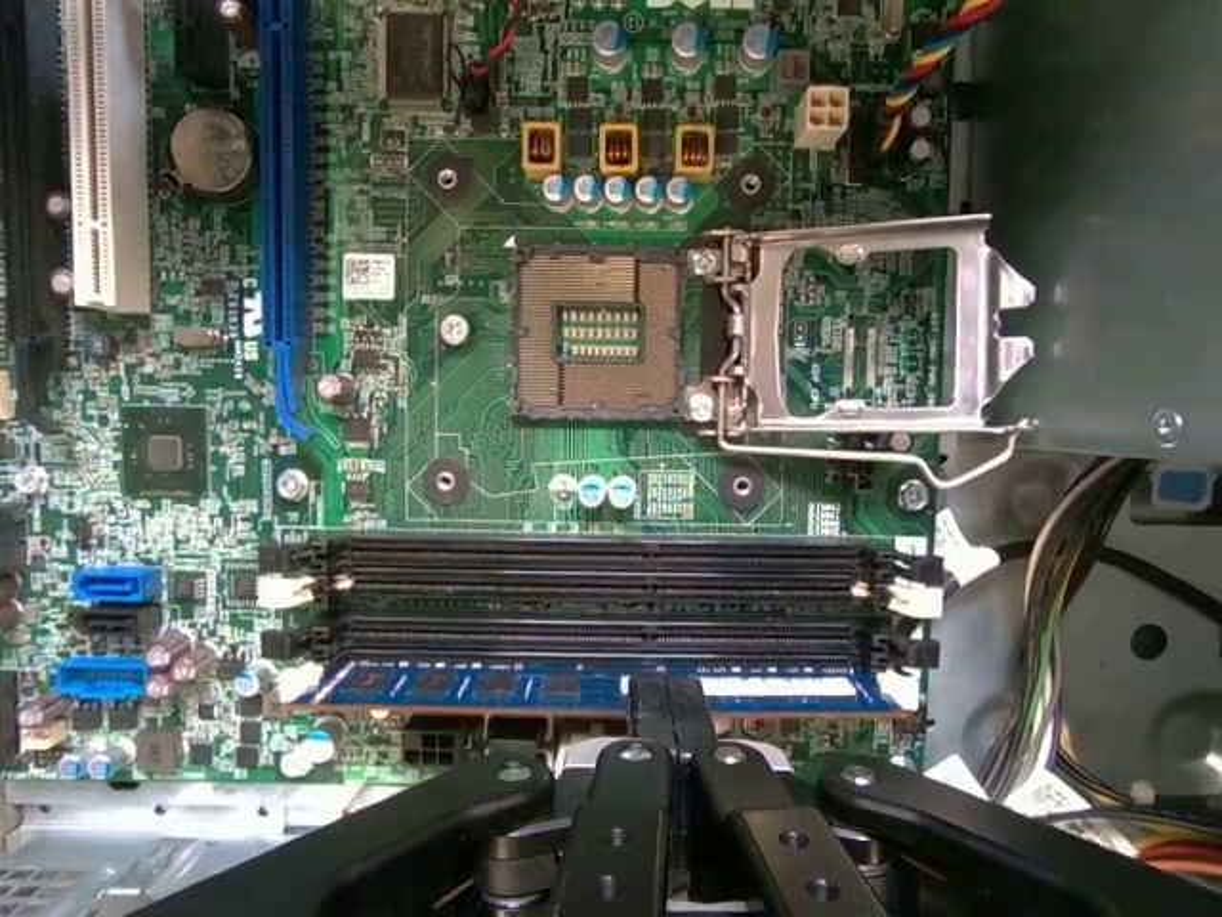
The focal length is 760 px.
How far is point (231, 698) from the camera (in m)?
0.197
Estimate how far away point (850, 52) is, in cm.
18.4
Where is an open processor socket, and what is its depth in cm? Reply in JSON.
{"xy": [602, 333], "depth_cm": 18.8}
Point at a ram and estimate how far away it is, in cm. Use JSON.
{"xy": [594, 684], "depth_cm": 17.8}
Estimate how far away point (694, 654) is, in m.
0.188
